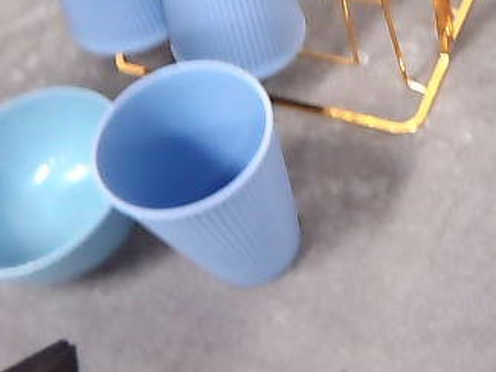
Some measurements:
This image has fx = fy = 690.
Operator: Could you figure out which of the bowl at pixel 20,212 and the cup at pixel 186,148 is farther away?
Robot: the bowl
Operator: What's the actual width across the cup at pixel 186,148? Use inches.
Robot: 3.0 in
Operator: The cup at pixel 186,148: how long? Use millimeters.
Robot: 106 mm
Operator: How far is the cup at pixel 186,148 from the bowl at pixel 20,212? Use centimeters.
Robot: 13.4 cm
